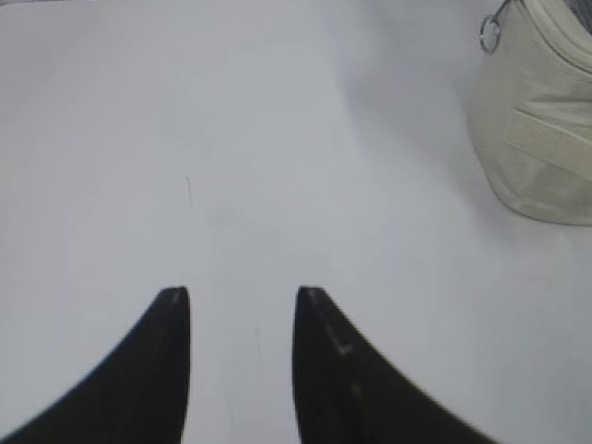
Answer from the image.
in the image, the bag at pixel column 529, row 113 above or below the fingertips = above
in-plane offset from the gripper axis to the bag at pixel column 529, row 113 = 21.3 cm right, 2.8 cm down
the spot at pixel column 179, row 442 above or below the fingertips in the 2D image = below
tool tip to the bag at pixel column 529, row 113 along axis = 29.7 cm
